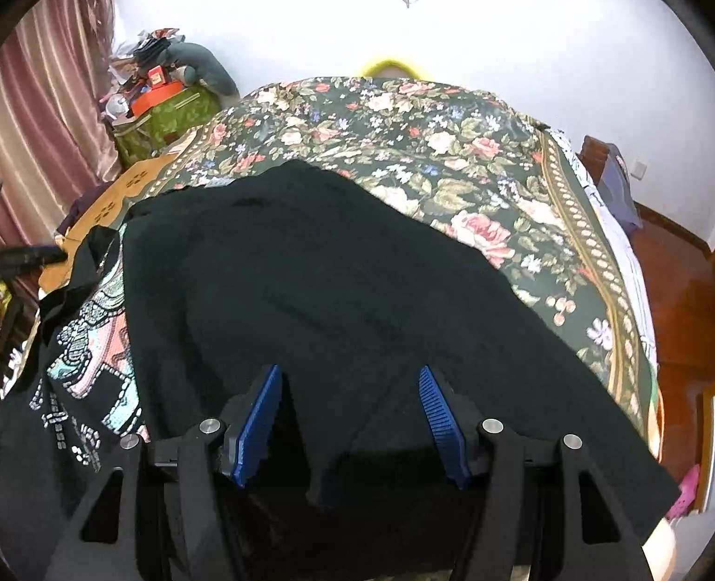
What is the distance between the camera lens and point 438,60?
0.885 m

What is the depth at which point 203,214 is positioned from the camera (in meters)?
0.192

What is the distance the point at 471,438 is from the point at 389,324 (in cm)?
7.1

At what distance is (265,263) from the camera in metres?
0.157

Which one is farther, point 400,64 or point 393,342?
point 400,64

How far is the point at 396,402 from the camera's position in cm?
11.0

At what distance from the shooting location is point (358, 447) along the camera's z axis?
9.9 cm

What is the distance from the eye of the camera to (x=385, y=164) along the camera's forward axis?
23.6cm

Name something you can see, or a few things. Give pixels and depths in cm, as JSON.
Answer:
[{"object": "black garment", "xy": [357, 280], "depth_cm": 14.8}, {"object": "floral bedspread", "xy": [450, 145], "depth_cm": 37.3}]

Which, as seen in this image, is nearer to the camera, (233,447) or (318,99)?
(233,447)

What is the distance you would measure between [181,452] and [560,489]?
99mm

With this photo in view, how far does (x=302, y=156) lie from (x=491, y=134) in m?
0.291

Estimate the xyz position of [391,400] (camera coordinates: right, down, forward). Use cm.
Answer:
(1.4, 4.4, 11.1)

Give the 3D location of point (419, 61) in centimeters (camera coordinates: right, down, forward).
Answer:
(27.1, -97.1, 91.1)

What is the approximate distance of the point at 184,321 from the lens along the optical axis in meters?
0.135

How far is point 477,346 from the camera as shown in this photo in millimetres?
121

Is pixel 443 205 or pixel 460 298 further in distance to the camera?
pixel 443 205

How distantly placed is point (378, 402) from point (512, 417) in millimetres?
57
